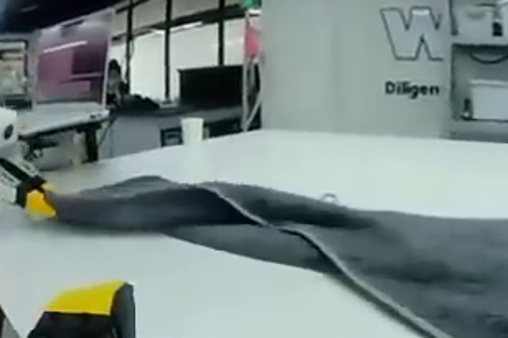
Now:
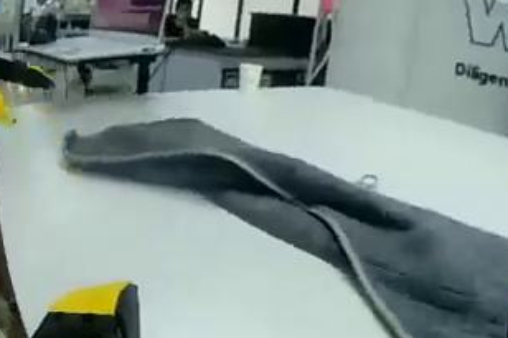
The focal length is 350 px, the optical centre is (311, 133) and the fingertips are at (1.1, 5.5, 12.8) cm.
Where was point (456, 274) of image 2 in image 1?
[427, 254]
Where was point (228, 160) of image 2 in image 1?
[207, 191]
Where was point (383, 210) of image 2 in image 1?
[350, 216]
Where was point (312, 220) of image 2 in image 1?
[288, 236]
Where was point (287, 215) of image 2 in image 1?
[263, 237]
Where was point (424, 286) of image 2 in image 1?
[401, 267]
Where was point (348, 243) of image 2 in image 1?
[326, 247]
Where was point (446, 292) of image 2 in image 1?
[421, 269]
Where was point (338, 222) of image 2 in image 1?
[313, 232]
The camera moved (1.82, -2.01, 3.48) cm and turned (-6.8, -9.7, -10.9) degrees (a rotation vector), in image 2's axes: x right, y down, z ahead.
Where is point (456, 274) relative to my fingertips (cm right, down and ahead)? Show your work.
In image 1: (427, 254)
Lens distortion: too large to triangulate
Depth by eye ≈ 27.6 cm
Right of the camera ≈ 12.9 cm
Down from the camera ≈ 12.6 cm
From the fingertips = (right, down, depth) - fingertips = (12.9, 12.6, 27.6) - (1.1, 5.5, 12.8) = (11.8, 7.1, 14.8) cm
Between the fingers? no
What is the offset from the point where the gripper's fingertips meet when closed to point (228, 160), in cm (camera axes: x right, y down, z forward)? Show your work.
In image 1: (207, 191)
Lens distortion: too large to triangulate
Depth by eye ≈ 36.7 cm
Right of the camera ≈ -8.9 cm
Down from the camera ≈ 2.9 cm
From the fingertips = (right, down, depth) - fingertips = (-8.9, 2.9, 36.7) - (1.1, 5.5, 12.8) = (-10.0, -2.6, 23.9) cm
Between the fingers? no
